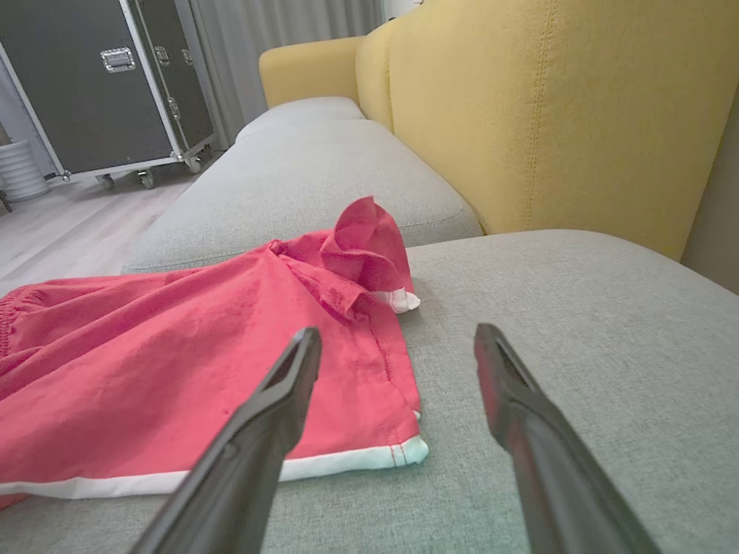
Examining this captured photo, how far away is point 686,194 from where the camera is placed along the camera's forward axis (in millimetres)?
521

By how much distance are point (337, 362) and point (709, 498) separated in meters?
0.18

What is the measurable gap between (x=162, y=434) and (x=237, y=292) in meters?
0.10

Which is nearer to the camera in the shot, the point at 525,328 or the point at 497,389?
the point at 497,389

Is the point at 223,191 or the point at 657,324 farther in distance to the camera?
the point at 223,191

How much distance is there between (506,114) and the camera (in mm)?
516

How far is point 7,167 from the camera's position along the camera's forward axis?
2.53m

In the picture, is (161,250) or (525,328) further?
(161,250)

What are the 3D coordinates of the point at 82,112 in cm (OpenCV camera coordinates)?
(-156.5, -89.6, 219.6)

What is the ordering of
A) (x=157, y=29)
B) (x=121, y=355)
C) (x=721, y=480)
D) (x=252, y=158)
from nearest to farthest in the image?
(x=721, y=480)
(x=121, y=355)
(x=252, y=158)
(x=157, y=29)

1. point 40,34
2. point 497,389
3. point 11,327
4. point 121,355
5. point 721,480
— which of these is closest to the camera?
point 497,389

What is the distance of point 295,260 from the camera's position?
0.28 meters

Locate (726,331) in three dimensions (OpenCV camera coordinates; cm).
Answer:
(23.7, 3.5, 23.2)

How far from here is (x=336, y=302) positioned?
24.6cm

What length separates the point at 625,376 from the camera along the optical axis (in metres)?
0.20

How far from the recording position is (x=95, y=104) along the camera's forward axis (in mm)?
2182

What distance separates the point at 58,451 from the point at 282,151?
87.3cm

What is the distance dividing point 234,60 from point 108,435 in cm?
349.9

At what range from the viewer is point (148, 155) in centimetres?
233.6

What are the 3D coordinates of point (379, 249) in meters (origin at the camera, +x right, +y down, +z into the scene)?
(0.007, -0.019, 0.272)

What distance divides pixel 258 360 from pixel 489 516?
0.14 metres

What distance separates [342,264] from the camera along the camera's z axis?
10.05 inches

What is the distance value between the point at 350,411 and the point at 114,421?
0.11 m
